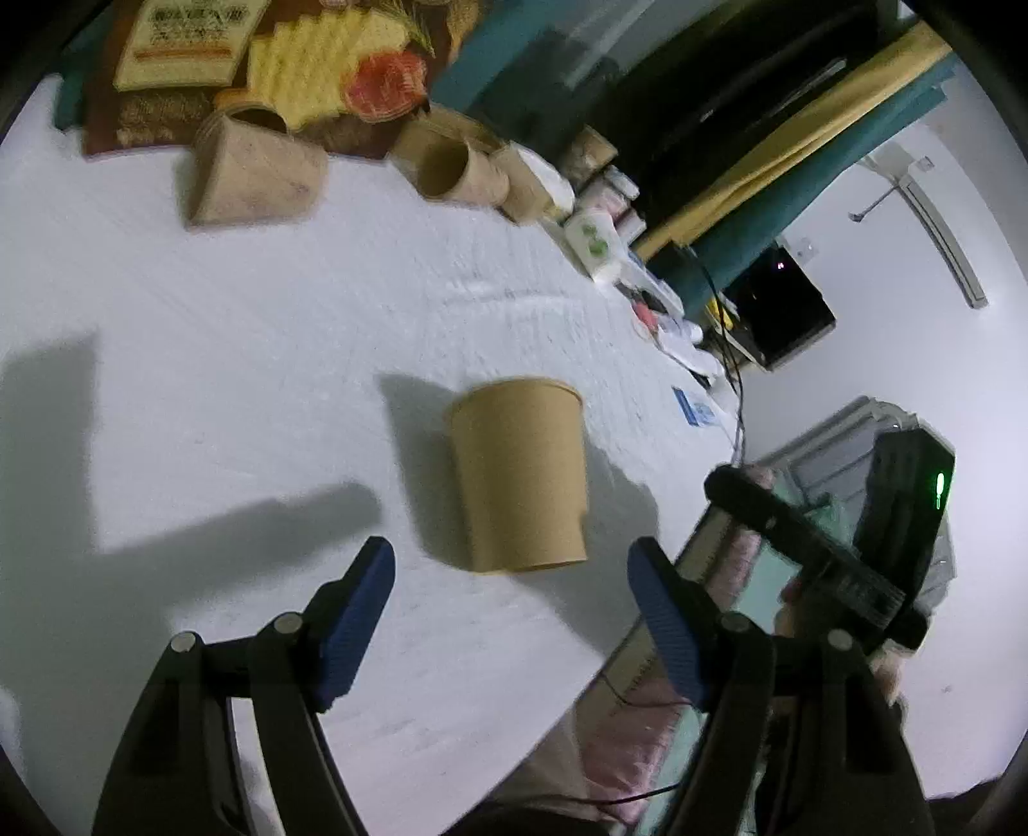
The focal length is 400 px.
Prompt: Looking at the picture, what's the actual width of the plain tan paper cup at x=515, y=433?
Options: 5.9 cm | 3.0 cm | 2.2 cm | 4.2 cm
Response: 5.9 cm

